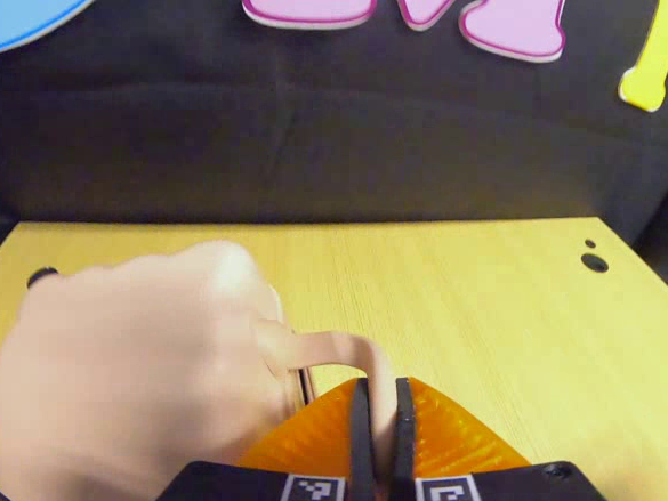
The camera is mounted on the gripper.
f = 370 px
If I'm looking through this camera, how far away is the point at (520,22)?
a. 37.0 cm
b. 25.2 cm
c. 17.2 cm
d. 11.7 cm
b
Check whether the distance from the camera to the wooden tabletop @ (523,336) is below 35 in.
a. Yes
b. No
a
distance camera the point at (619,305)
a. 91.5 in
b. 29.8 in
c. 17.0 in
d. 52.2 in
c
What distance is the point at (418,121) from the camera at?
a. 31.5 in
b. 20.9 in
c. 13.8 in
c
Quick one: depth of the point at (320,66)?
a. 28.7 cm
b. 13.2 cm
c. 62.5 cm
a
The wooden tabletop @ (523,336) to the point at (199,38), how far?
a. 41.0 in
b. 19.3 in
b
